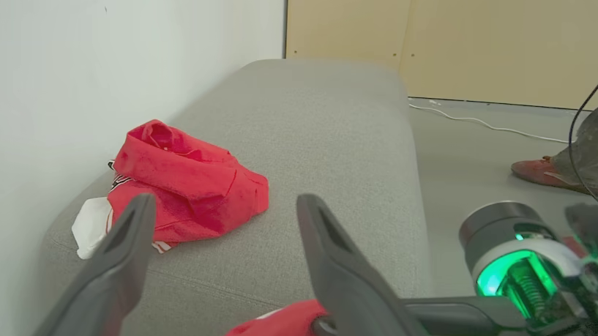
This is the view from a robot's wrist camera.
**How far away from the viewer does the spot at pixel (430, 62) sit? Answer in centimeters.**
186.6

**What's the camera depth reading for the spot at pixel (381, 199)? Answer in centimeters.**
55.1

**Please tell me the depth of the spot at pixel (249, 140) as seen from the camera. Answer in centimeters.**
65.7

